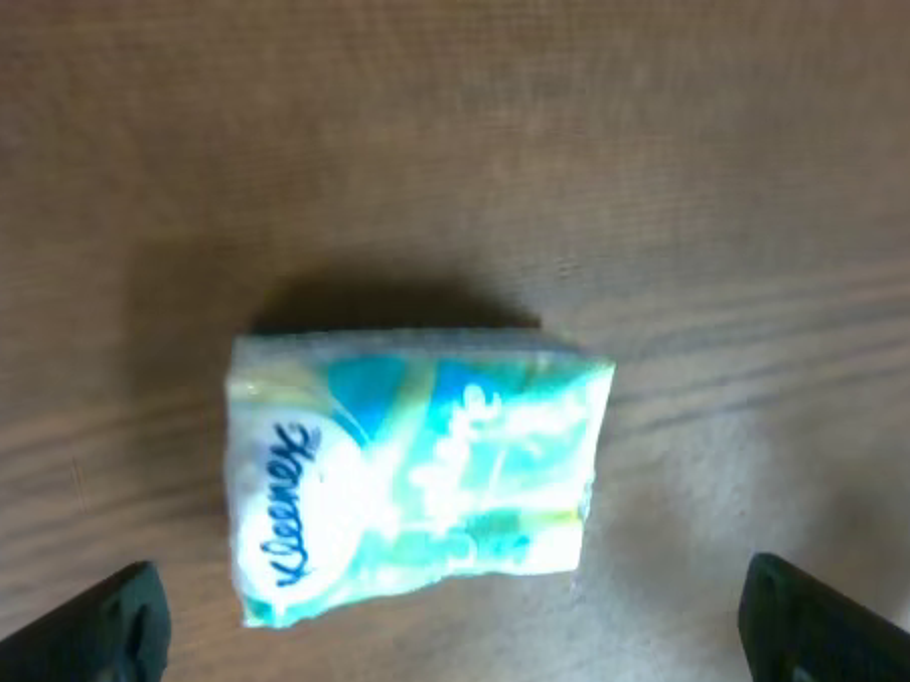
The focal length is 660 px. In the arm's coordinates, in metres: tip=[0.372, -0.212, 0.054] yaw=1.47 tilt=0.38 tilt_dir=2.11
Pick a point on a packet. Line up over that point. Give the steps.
Packet: pixel (409, 463)
Where the gripper would land: (400, 499)
Error right in the picture: about 0.002 m
Error up in the picture: about 0.007 m
Picture right, in the arm's axes = (cos(yaw), sin(yaw)) = (cos(1.47), sin(1.47)) = (0.101, 0.995)
Picture up, in the arm's axes = (-sin(yaw), cos(yaw)) = (-0.995, 0.101)
Move = error right * picture right + error up * picture up = 0.002 * (0.101, 0.995) + 0.007 * (-0.995, 0.101) = (-0.007, 0.003) m
Goal = tip + move = (0.372, -0.212) + (-0.007, 0.003) = (0.365, -0.209) m
Distance to move = sqrt((-0.007)^2 + 0.003^2) = 0.008 m
Already lined up (within 0.02 m)? 0.008 < 0.02, so yes
